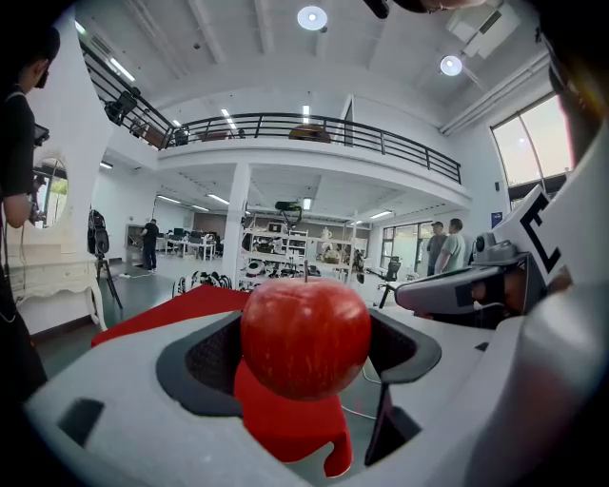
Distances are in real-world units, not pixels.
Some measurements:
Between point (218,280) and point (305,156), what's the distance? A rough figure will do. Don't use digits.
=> two hundred fifty-three centimetres
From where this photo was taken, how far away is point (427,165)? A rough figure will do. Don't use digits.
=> two hundred fifty-nine centimetres
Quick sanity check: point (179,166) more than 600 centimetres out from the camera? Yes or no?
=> no
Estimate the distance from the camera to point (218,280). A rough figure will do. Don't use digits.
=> two hundred two centimetres
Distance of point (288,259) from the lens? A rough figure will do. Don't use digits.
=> two hundred forty-one centimetres
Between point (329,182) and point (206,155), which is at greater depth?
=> point (329,182)
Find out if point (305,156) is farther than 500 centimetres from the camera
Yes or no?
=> no
